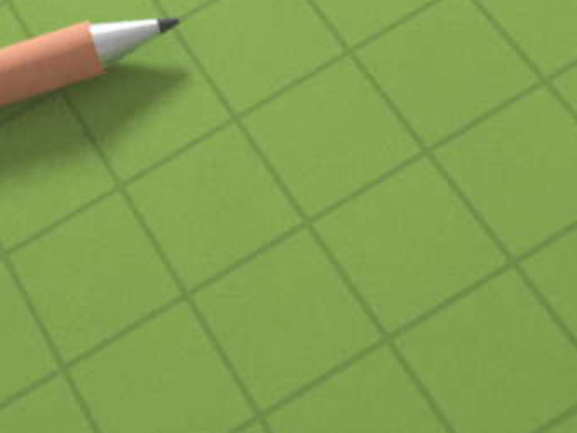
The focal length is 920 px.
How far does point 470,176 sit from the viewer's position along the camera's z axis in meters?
0.227

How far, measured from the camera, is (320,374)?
21.0cm

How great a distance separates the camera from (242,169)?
0.230m

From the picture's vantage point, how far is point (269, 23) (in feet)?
0.807

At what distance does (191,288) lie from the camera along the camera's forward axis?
0.219m

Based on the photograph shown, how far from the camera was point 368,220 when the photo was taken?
224 mm

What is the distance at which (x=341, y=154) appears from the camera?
9.07 inches

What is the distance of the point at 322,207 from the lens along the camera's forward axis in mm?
225
